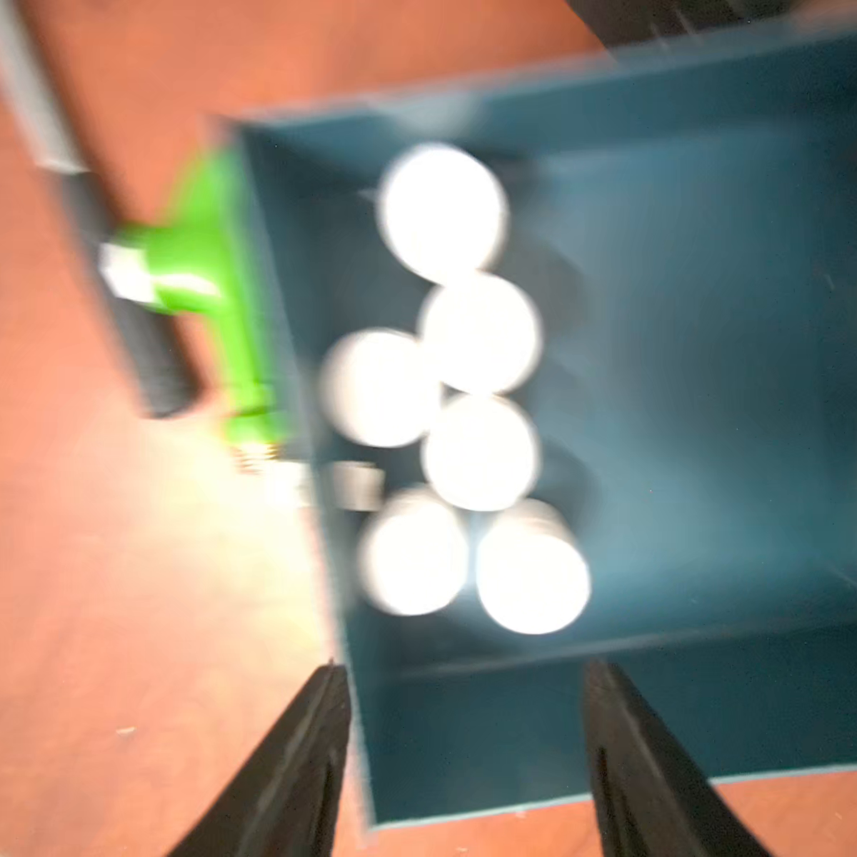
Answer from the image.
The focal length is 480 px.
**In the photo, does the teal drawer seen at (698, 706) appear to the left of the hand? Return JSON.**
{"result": false}

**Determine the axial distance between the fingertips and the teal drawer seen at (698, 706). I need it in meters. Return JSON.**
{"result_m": 0.048}

